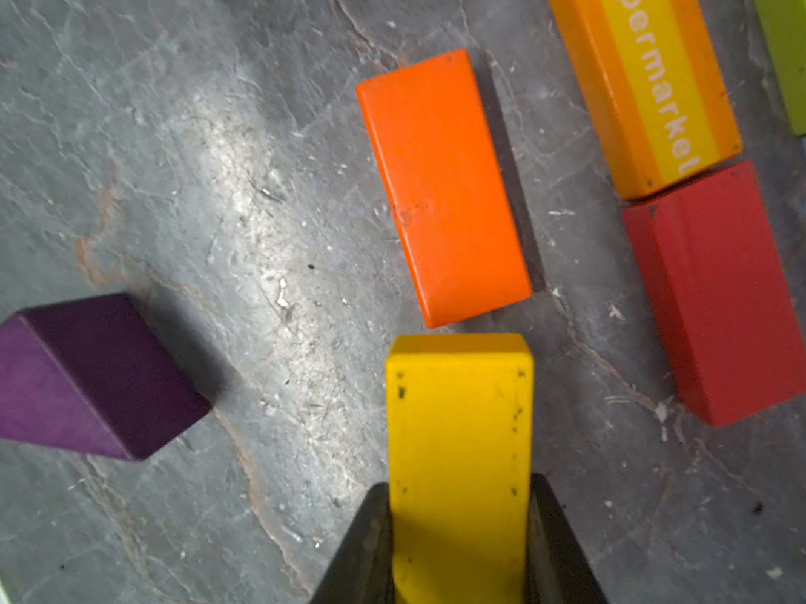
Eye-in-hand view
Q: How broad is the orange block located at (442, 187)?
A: Roughly 28 mm
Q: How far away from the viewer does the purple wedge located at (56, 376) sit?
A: Roughly 93 mm
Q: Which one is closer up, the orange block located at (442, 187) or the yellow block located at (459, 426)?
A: The yellow block
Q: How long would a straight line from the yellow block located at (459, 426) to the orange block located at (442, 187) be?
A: Roughly 53 mm
